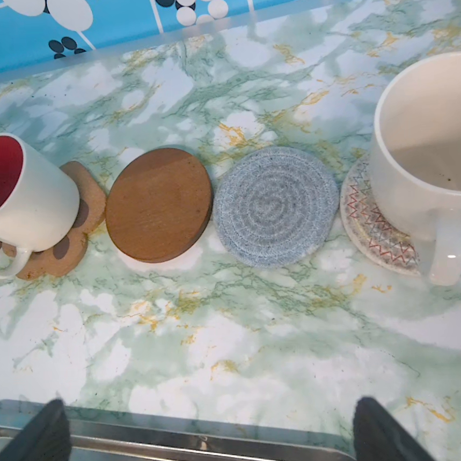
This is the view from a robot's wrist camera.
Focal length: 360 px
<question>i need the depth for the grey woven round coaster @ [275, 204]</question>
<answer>31.4 cm</answer>
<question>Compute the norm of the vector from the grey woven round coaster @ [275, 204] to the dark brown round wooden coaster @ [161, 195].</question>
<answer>11.0 cm</answer>
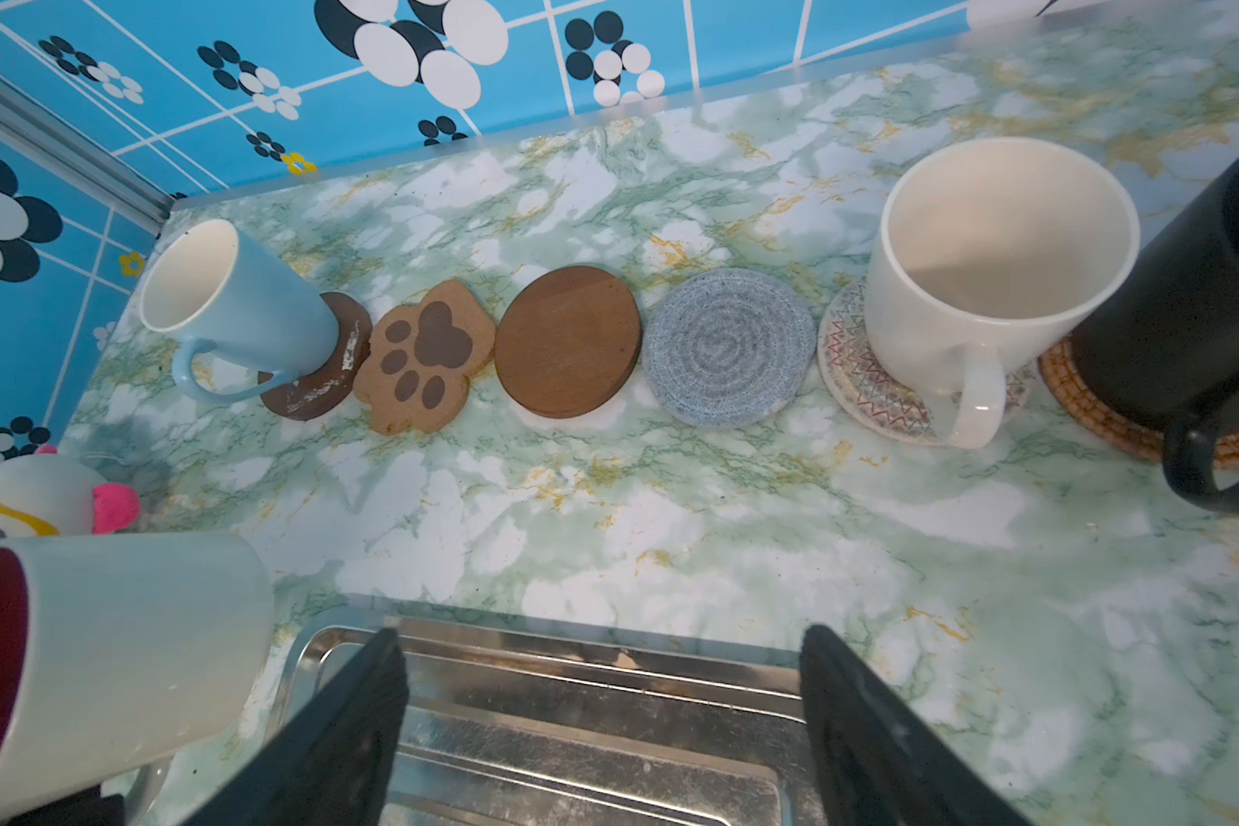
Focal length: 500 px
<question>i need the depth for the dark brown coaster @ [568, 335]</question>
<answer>35.5 cm</answer>
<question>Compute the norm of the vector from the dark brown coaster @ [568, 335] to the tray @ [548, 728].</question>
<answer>22.4 cm</answer>
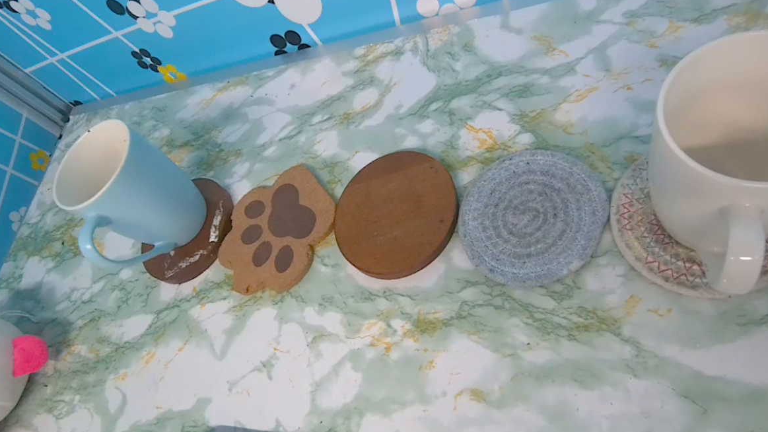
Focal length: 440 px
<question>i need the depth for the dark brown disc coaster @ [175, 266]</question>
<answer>44.9 cm</answer>
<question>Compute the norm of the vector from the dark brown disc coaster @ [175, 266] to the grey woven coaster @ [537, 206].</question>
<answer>35.0 cm</answer>
